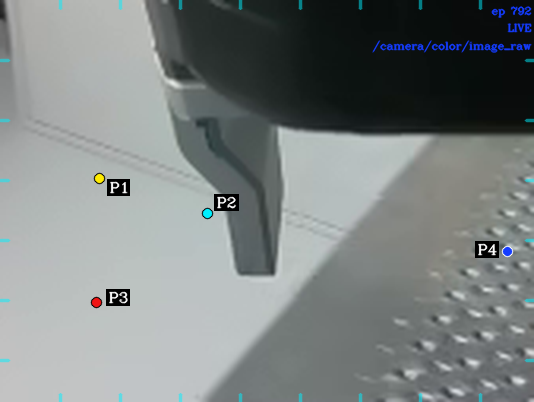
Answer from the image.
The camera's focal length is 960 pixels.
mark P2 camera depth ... 1.7 m
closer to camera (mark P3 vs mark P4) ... Mark P4
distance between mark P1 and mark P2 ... 0.2 m
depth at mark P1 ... 1.8 m
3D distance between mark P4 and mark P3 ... 1.1 m
